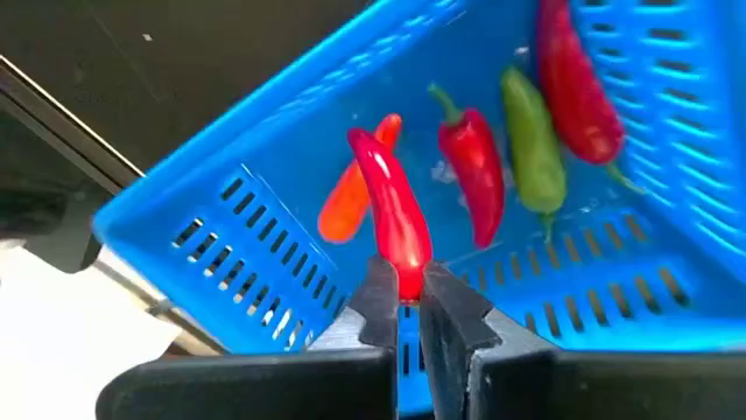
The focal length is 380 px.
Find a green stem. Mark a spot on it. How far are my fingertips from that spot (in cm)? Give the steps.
Where the fingertips would meet: pixel (414, 277), depth: about 10.9 cm
Green stem: pixel (455, 114), depth: about 13.1 cm
Ahead = object depth - fingertip depth = 13.1 - 10.9 = 2.2 cm
Right of the fingertips: about 1.6 cm
Down from the fingertips: about -5.2 cm
Straight-line distance = sqrt(ahead^2 + right^2 + down^2) = sqrt(2.2^2 + 1.6^2 + (-5.2)^2) = 5.9 cm
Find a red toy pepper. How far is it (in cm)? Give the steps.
Location: (402, 235)
Edges: (374, 217), (418, 205)
Size in the image = sqrt((418 - 374)^2 + (217 - 205)^2) = 46 px
Real size: about 1.3 cm
Distance = focal length * real size / size in the image = 380 * 1.3 / 46 = 10.7 cm
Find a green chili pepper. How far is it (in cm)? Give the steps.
Location: (534, 145)
Edges: (512, 156), (560, 150)
Size in the image = sqrt((560 - 512)^2 + (156 - 150)^2) = 48 px
Real size: about 1.5 cm
Distance = focal length * real size / size in the image = 380 * 1.5 / 48 = 11.9 cm
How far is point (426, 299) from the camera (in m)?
0.09
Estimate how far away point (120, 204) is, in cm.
11.0
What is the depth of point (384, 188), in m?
0.11
